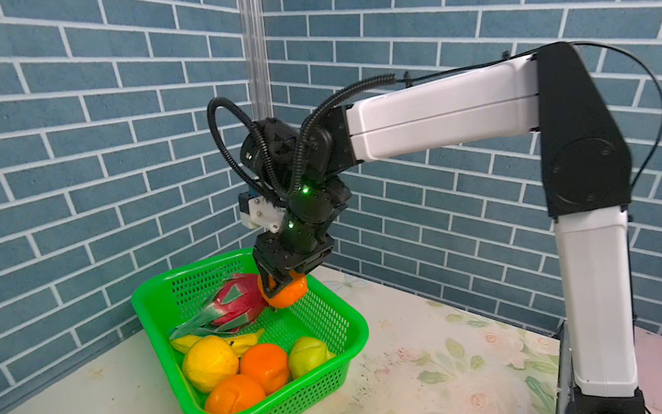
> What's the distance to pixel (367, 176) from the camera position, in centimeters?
80.8 cm
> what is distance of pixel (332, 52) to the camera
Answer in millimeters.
773 mm
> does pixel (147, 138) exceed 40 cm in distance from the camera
yep
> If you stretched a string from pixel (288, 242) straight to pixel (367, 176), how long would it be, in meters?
0.391 m
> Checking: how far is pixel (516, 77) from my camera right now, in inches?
10.8 in
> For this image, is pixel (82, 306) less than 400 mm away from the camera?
nope
